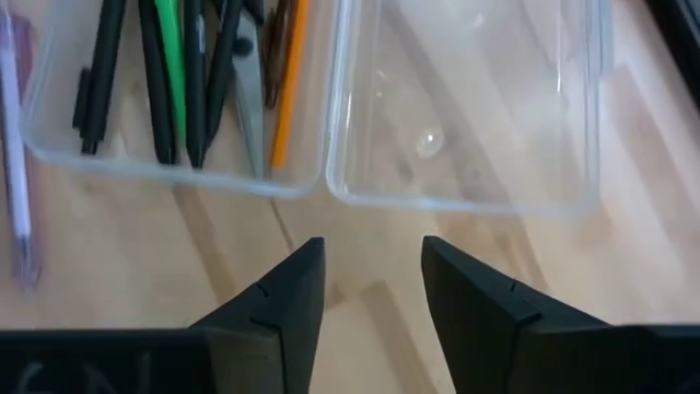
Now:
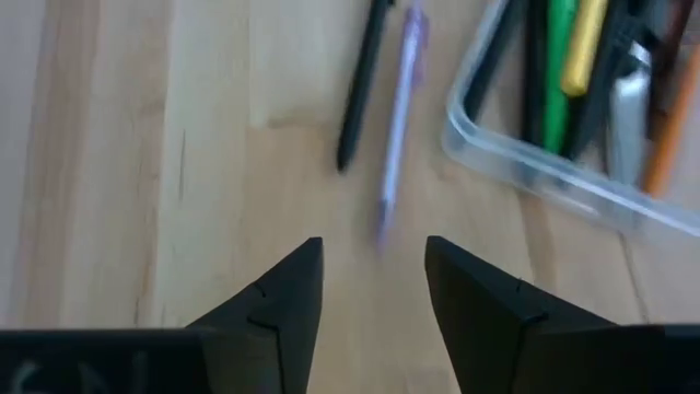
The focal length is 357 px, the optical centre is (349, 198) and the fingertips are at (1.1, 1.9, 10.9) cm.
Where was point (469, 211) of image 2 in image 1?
[126, 219]
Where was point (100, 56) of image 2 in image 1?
out of view
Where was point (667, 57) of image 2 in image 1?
[272, 29]
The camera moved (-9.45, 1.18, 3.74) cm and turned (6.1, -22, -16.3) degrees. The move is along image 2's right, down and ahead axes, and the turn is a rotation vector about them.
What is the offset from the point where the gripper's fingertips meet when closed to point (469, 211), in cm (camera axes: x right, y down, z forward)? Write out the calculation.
Match in image 1: (126, 219)
Lens distortion: small
Corrected for the turn = (126, 219) rotated by (-6.1, 22, 16.3) degrees = (282, 215)
Disparity in x = 282 − 469 = -187 px
Pixels from centre = 282 − 349 = -67 px
Depth = (focal length × move right − pixels from centre × move ahead) / disparity = (357 × (-9.45) − (-67) × 3.74) / (-187) = (-3373.65 − (-250.58)) / (-187) = -3123.07 / (-187) = 16.7 cm
Right of the camera = (x − centre x) × depth / focal length = (469 − 349) × 16.7 / 357 = 5.6 cm
Down from the camera = (y − centre y) × depth / focal length = (211 − 198) × 16.7 / 357 = 0.6 cm
Offset = (right, down, depth) − fingertips = (5.6, 0.6, 16.7) − (1.1, 1.9, 10.9) = (4.5, -1.3, 5.8) cm
Would the fingertips close on that exact spot? no
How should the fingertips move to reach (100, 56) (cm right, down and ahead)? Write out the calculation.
Match in image 1: out of view, so can't triangulate
Depth by eye ≈ 18.9 cm
Right of the camera ≈ -13.4 cm
Down from the camera ≈ -7.6 cm
Offset = (right, down, depth) − fingertips = (-13.4, -7.6, 18.9) − (1.1, 1.9, 10.9) = (-14.5, -9.5, 8.0) cm
Would the fingertips close on that exact spot? no
